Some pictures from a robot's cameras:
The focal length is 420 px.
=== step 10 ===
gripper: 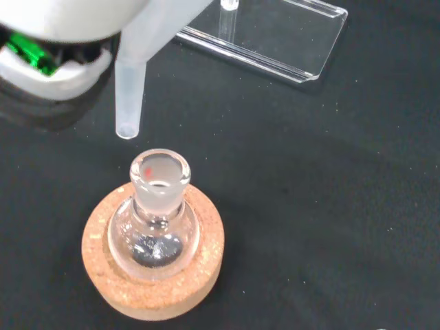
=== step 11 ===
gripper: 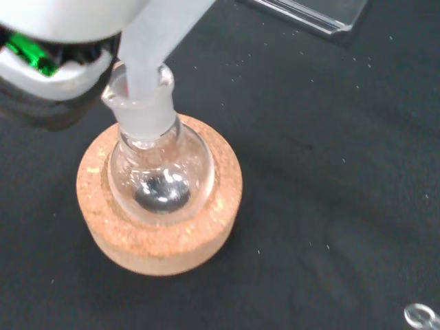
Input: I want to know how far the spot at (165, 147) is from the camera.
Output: 17.8 cm.
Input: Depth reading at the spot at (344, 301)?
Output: 21.4 cm.
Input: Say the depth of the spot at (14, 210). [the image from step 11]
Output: 21.7 cm.
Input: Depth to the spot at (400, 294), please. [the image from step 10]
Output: 26.1 cm.
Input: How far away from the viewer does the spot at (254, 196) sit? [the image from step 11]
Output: 23.8 cm.
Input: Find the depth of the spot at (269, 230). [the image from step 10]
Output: 27.7 cm.
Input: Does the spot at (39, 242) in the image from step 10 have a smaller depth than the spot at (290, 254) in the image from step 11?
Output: No.
